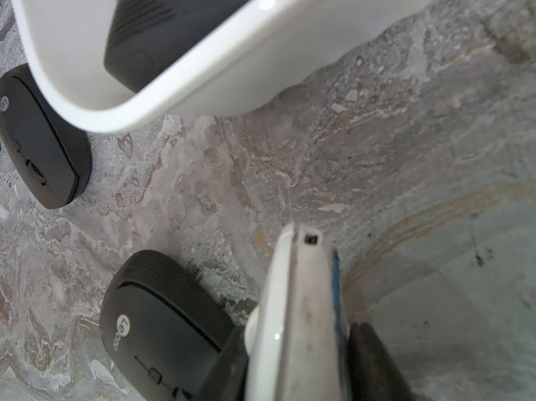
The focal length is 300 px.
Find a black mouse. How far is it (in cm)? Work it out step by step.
Location: (48, 147)
Edges: (0, 78), (80, 194)
Apparent size = √((80 - 0)² + (194 - 78)²) = 141 px
True size ≈ 8.5 cm
Distance from the camera = focal length · true size / apparent size = 300 · 8.5 / 141 = 18.1 cm
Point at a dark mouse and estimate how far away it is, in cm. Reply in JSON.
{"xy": [166, 328], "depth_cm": 13.6}
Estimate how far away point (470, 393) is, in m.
0.101
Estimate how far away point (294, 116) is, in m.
0.126
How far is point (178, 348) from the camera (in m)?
0.134
